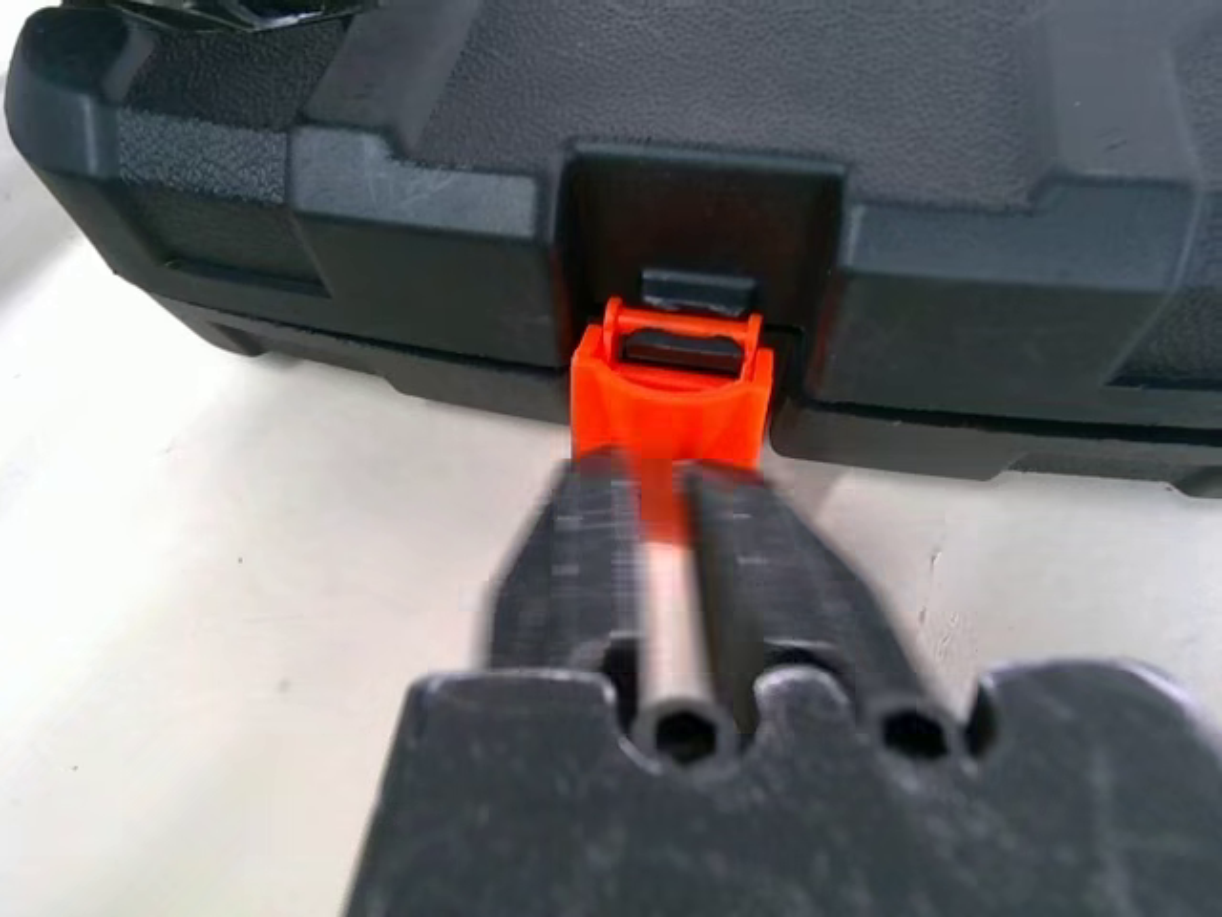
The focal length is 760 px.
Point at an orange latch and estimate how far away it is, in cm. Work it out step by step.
Pixel: (652, 409)
Edges: (572, 410), (763, 433)
Span in the image = √((763 − 572)² + (433 − 410)²) = 192 px
Actual span ≈ 2.7 cm
Distance from the camera = focal length × actual span / span in the image = 760 × 2.7 / 192 = 10.7 cm
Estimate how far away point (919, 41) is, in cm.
10.4
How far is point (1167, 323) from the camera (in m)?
0.092
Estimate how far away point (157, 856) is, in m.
0.121
